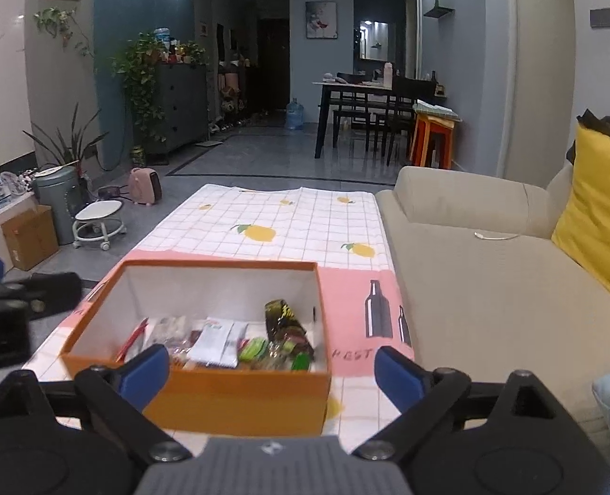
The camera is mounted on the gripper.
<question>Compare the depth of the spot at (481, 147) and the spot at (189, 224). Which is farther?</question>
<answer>the spot at (481, 147)</answer>
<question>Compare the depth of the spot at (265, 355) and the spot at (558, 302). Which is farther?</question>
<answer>the spot at (558, 302)</answer>
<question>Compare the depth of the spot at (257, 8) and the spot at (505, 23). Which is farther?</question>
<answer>the spot at (257, 8)</answer>
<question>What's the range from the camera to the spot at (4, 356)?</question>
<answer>74 millimetres</answer>
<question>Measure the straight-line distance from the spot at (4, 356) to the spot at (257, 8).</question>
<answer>6311 millimetres</answer>
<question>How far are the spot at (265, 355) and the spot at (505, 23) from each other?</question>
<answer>2628 millimetres</answer>
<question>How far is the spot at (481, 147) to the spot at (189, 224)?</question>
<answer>2184 millimetres</answer>
